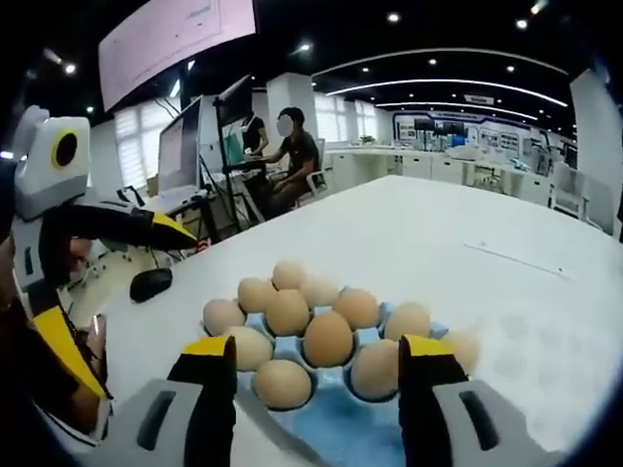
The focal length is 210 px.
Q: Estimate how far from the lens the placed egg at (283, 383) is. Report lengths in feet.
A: I'd estimate 0.4 ft.
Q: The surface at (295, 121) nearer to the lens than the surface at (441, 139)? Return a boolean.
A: true
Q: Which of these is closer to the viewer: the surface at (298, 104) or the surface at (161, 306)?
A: Closer: the surface at (161, 306)
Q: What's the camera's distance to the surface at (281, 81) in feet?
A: Somewhere near 11.6 ft.
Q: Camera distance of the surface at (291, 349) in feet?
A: Approximately 0.5 ft.
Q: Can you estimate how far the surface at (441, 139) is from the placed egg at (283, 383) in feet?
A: Around 19.5 ft.
